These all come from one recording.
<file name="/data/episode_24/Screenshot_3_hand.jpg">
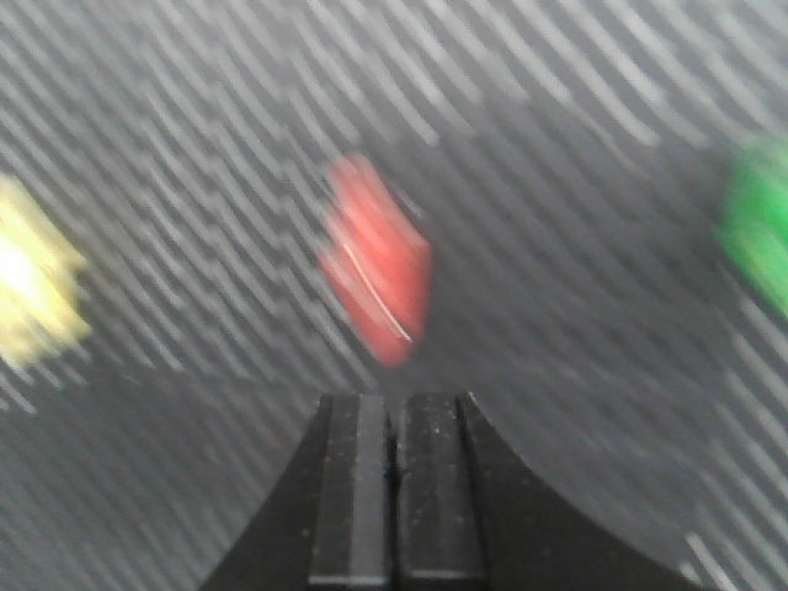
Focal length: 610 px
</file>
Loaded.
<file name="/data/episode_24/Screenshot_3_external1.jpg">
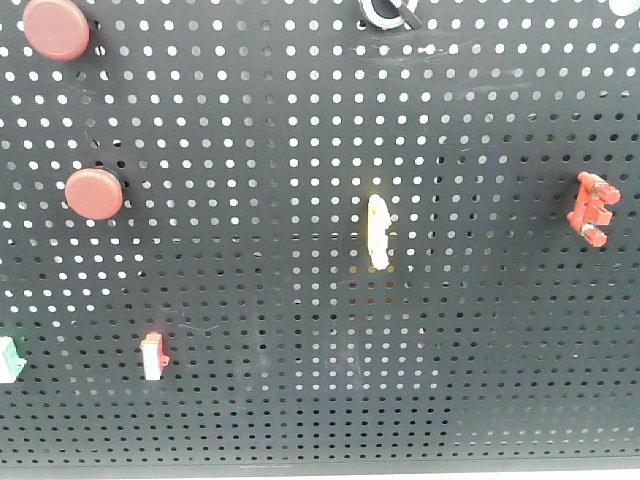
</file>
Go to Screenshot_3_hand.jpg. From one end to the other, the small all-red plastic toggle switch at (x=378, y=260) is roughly 8.4 cm.
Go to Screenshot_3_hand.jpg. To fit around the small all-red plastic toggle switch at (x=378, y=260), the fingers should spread 4.9 cm.
